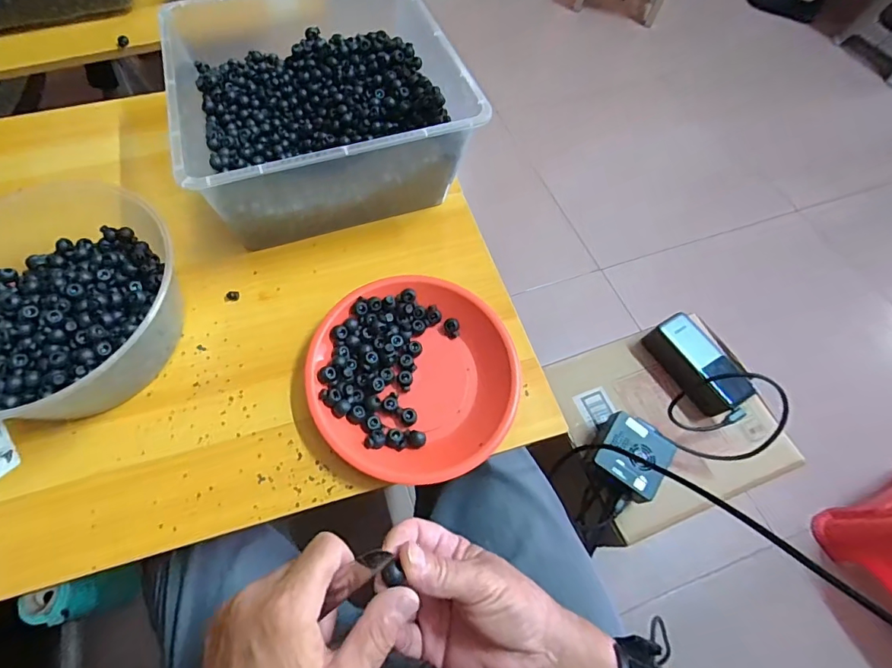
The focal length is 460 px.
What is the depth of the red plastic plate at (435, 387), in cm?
45.0
